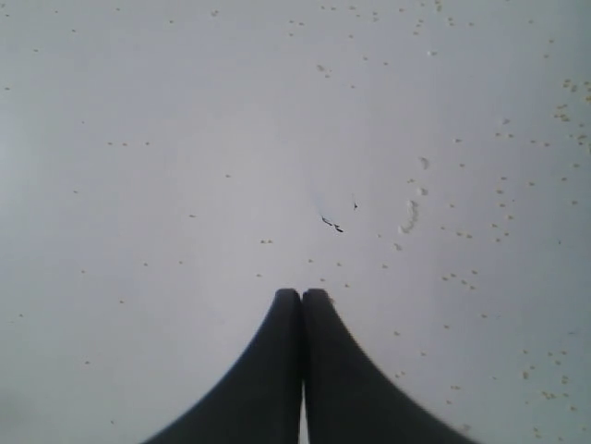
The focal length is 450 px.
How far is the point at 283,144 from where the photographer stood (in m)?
0.265

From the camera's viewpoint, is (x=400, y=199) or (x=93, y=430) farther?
(x=93, y=430)

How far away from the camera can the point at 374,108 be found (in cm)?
25.4

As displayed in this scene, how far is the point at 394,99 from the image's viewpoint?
252 mm

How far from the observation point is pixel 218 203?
0.273 m

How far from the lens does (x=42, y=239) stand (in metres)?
0.298

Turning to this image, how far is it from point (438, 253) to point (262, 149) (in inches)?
4.52

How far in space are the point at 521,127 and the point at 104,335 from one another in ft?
0.885

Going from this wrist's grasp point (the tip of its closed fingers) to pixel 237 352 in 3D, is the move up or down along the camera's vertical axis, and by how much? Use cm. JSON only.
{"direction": "down", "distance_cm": 5.7}

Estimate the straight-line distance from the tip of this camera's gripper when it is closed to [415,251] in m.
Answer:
0.143

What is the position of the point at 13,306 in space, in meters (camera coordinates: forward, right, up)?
(0.301, -0.184, -0.069)

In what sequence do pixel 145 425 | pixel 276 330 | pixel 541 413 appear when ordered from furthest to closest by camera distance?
pixel 145 425, pixel 541 413, pixel 276 330

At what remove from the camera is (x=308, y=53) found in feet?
0.865

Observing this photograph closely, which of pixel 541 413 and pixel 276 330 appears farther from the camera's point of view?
pixel 541 413

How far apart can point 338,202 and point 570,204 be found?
0.117 m

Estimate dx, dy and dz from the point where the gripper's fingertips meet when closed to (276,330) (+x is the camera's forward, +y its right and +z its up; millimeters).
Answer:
(-27, -5, 6)

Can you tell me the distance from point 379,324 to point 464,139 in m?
0.110

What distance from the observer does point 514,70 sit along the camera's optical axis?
23.9 centimetres

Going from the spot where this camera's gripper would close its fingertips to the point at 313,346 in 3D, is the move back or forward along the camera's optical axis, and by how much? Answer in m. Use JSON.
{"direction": "back", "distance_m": 0.033}

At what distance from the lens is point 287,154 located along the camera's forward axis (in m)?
0.264

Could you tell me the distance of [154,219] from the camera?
28.1 cm

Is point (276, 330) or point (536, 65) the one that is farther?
point (536, 65)

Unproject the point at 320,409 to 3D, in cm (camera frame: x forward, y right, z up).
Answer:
(6.8, 0.4, -3.1)

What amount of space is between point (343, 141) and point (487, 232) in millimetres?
90

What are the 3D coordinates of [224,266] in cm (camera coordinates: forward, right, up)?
(27.0, -4.1, -3.9)

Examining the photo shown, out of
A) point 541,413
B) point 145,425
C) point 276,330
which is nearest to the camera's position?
point 276,330
